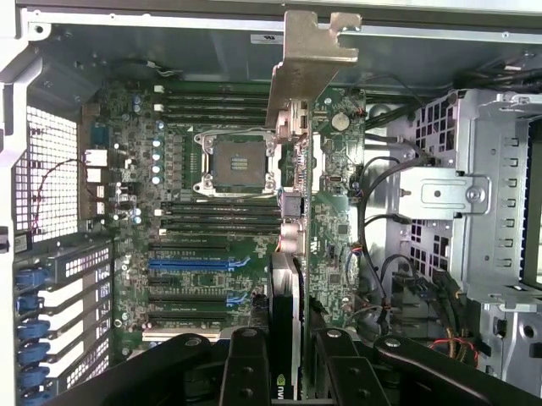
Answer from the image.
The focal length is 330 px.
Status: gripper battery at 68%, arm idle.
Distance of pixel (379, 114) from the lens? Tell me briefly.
The depth is 39.4 cm.

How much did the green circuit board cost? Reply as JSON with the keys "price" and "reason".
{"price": null, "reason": "The price of the circuit board can't be told from the photo."}

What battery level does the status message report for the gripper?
68%

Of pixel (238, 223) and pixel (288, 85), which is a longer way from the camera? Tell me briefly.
Pixel (238, 223), it's more distant.

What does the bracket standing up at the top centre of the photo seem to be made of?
It seems to be made of bare, silvery metal.

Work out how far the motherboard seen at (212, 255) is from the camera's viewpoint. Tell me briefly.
Somewhere near 38.4 cm.

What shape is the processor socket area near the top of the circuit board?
It is roughly square.

